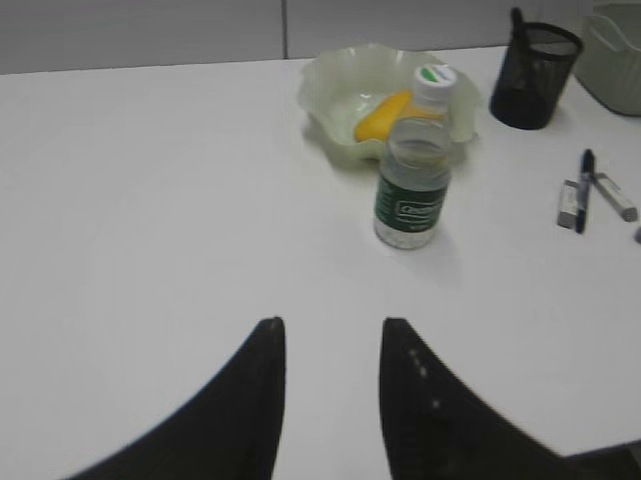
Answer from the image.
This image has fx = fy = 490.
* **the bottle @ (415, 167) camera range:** 39.8 centimetres.
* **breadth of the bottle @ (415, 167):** 5.0 centimetres.
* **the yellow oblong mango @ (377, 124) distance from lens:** 53.5 centimetres.
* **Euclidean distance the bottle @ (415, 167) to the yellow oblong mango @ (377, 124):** 15.1 centimetres.
